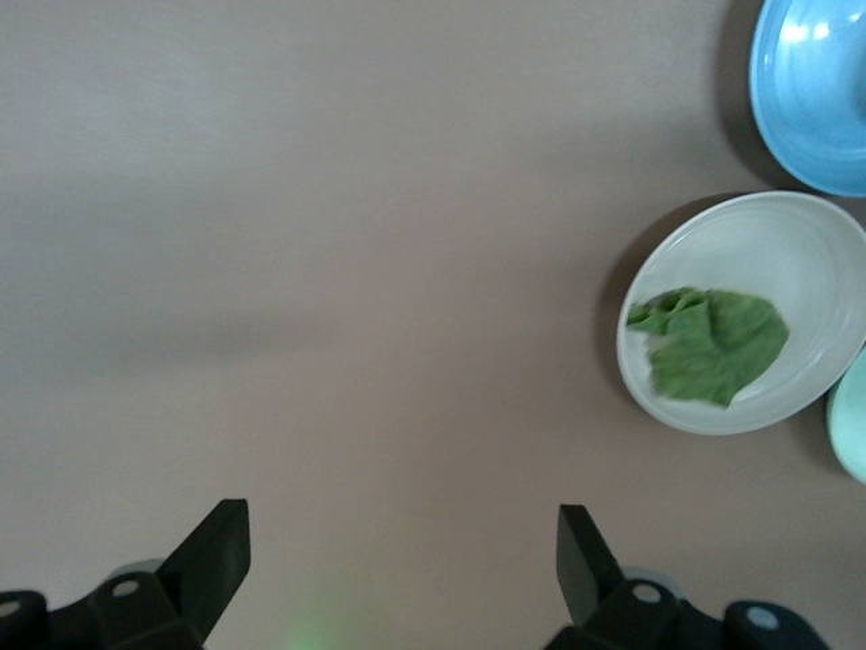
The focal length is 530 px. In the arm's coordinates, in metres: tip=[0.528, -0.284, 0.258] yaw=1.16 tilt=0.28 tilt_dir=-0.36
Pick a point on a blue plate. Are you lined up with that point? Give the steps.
Blue plate: pixel (807, 67)
Spot straight below the gripper: (417, 290)
Error right in the image ≈ 0.264 m
Error up in the image ≈ 0.151 m
Image right, in the arm's axes = (cos(yaw), sin(yaw)) = (cos(1.16), sin(1.16)) = (0.399, 0.917)
Image up, in the arm's axes = (-sin(yaw), cos(yaw)) = (-0.917, 0.399)
Move = error right × image right + error up × image up = 0.264 × (0.399, 0.917) + 0.151 × (-0.917, 0.399) = (-0.033, 0.302) m
Goal = tip + move = (0.528, -0.284) + (-0.033, 0.302) = (0.495, 0.018) m
Length of the move = √((-0.033)² + 0.302²) = 0.304 m
Lined up (within 0.02 m)? 0.304 ≥ 0.02, so no
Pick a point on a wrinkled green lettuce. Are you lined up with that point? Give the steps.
Wrinkled green lettuce: pixel (725, 337)
Spot straight below the gripper: (417, 290)
Error right in the image ≈ 0.241 m
Error up in the image ≈ -0.041 m
Image right, in the arm's axes = (cos(yaw), sin(yaw)) = (cos(1.16), sin(1.16)) = (0.399, 0.917)
Image up, in the arm's axes = (-sin(yaw), cos(yaw)) = (-0.917, 0.399)
Move = error right × image right + error up × image up = 0.241 × (0.399, 0.917) + (-0.041) × (-0.917, 0.399) = (0.134, 0.205) m
Goal = tip + move = (0.528, -0.284) + (0.134, 0.205) = (0.662, -0.079) m
Length of the move = √(0.134² + 0.205²) = 0.245 m
Lined up (within 0.02 m)? 0.245 ≥ 0.02, so no
